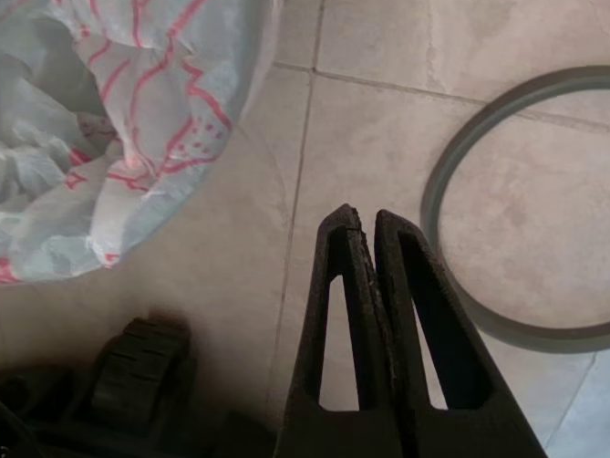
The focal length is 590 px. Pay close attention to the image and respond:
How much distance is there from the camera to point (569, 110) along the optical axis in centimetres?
43.9

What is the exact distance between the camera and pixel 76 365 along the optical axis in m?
0.65

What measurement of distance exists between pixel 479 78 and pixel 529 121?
52 mm

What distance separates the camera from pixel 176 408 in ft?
1.77

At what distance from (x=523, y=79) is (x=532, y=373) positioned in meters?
0.29

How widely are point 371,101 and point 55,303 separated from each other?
389mm

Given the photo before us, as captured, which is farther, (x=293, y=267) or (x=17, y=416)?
(x=293, y=267)

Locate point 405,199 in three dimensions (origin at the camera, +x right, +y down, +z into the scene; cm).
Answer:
(8.5, -2.5, 49.8)

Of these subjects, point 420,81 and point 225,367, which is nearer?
point 420,81

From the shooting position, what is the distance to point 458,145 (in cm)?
46.0

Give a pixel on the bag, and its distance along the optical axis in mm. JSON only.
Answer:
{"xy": [14, 104], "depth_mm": 286}

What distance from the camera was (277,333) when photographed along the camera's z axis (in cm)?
59.0

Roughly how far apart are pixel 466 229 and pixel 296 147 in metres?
0.16

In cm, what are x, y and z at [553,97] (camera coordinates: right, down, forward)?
(18.6, -9.9, 43.7)

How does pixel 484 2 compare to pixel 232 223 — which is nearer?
pixel 484 2

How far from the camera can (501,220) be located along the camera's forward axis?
492 mm

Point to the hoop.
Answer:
[587,213]

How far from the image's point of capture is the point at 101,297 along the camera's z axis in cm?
60.2

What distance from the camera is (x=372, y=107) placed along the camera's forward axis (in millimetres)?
464
